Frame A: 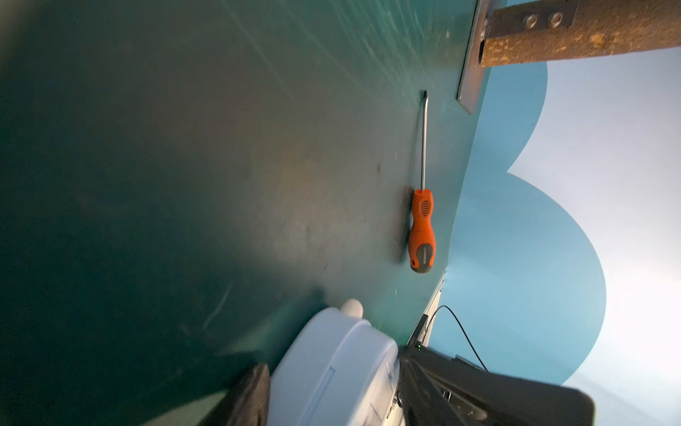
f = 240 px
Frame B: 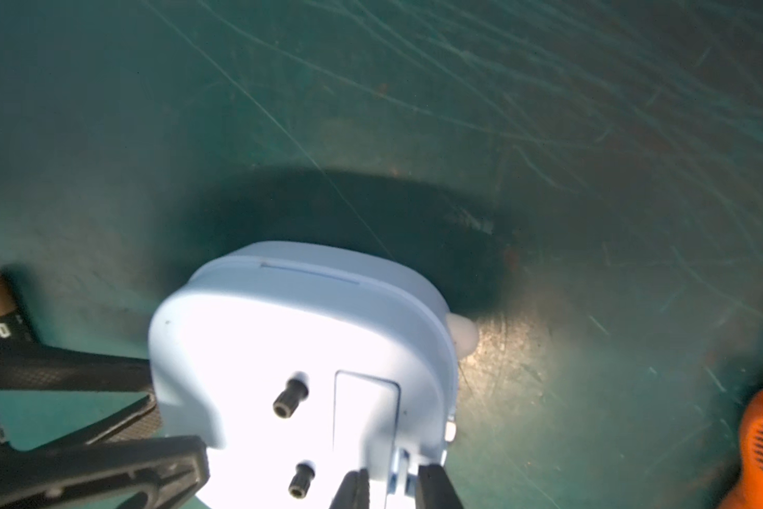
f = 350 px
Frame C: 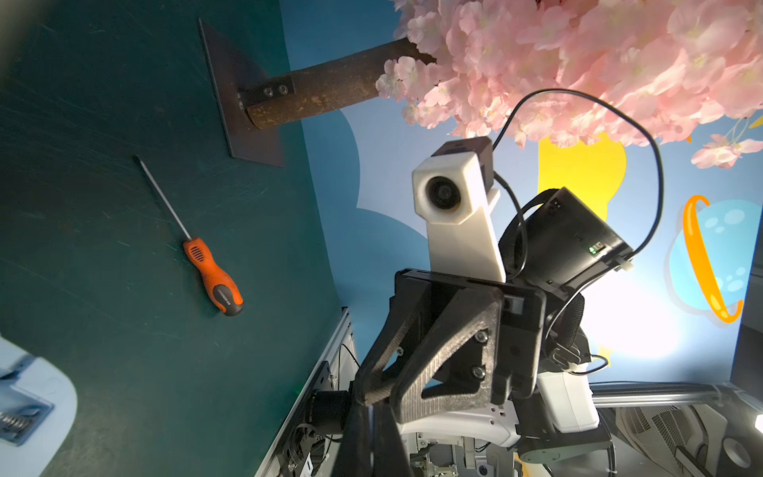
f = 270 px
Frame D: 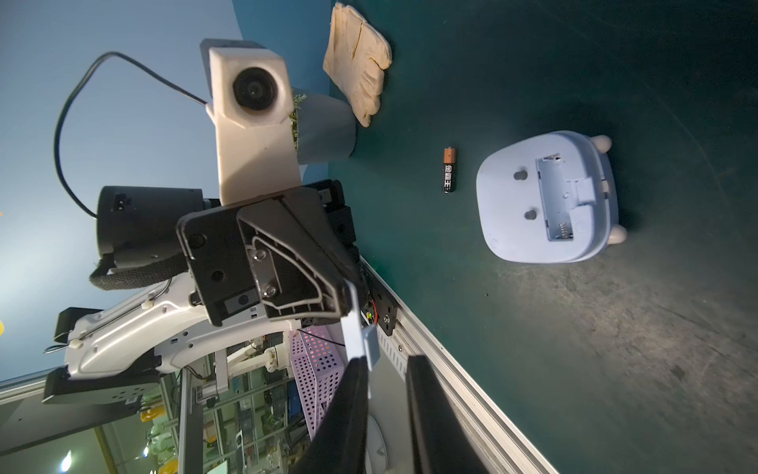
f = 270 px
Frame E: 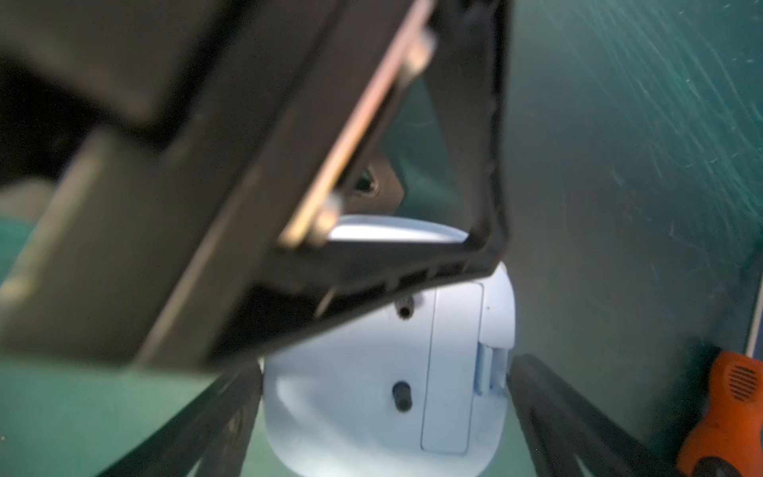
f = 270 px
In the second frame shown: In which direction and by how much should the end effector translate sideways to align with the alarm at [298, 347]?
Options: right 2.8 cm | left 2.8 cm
left 2.8 cm
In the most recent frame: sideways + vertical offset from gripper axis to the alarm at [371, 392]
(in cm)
left 0.9 cm, down 0.4 cm
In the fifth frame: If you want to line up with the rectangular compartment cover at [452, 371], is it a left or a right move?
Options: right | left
right
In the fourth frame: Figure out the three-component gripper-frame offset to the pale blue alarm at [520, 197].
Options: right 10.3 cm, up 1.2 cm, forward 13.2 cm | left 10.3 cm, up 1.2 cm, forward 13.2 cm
right 10.3 cm, up 1.2 cm, forward 13.2 cm
